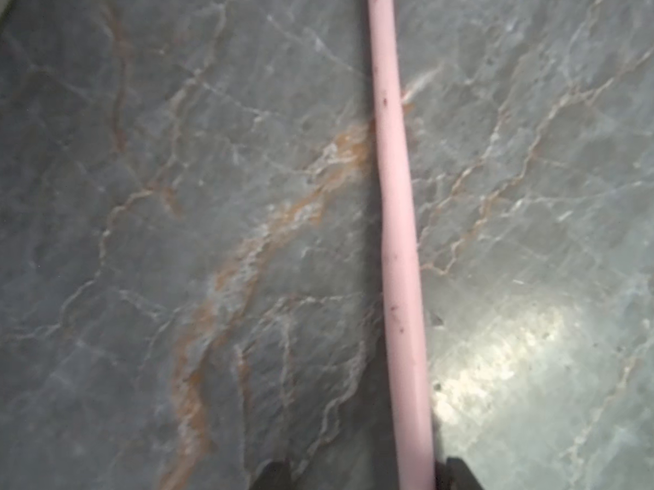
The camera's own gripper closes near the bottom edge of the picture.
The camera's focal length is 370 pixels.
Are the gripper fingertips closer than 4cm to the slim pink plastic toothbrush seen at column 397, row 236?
No
